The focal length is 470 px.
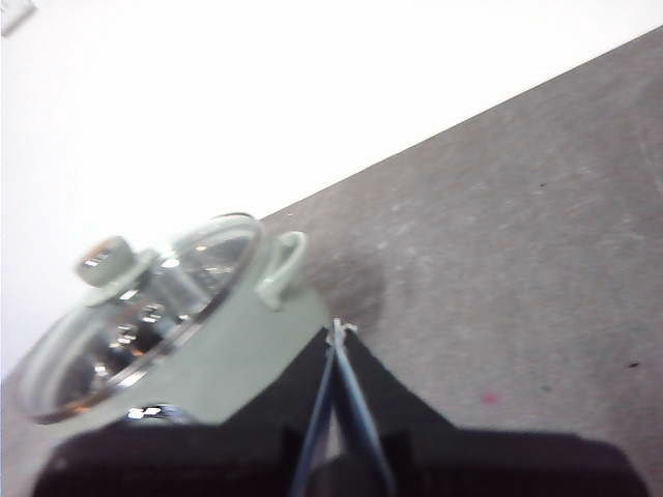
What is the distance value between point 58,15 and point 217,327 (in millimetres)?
635

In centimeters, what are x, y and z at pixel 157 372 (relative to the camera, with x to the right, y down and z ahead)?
(-11.9, 8.2, 30.6)

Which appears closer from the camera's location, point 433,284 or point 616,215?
point 616,215

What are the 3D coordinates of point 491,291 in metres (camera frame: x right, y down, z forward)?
(0.129, 0.038, 0.397)

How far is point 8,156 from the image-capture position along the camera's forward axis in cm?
82.1

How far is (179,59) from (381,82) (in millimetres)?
310

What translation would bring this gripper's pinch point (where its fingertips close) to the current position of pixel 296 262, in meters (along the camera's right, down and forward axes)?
(-0.032, -0.014, 0.219)

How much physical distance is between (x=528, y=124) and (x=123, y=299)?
52.3cm

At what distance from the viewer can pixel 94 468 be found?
5.2 cm

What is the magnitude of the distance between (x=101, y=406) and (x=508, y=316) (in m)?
0.297

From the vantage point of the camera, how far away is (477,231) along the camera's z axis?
0.478 meters

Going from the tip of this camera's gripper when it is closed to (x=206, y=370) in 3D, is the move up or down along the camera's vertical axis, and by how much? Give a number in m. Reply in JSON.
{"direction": "down", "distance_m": 0.059}

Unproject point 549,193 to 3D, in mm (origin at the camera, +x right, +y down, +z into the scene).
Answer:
(208, -54, 466)

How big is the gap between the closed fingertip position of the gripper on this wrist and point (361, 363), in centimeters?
3.1

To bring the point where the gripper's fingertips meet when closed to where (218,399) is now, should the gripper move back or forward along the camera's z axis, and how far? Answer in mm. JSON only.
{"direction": "forward", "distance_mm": 193}

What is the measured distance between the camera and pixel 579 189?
17.47 inches

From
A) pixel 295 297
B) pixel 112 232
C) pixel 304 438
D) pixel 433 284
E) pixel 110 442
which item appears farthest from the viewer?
pixel 112 232

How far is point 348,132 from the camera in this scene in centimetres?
76.1

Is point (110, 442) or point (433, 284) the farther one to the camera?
point (433, 284)

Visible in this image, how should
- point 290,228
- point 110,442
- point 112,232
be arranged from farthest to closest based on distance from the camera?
point 112,232
point 290,228
point 110,442

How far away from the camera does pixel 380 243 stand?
1.853 feet

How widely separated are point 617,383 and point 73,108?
2.738ft

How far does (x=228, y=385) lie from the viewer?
1.081 ft

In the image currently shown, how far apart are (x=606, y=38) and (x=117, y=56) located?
0.710 metres

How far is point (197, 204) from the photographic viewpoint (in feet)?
2.837

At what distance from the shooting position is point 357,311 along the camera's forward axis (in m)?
0.477

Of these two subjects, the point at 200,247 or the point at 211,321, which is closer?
the point at 211,321
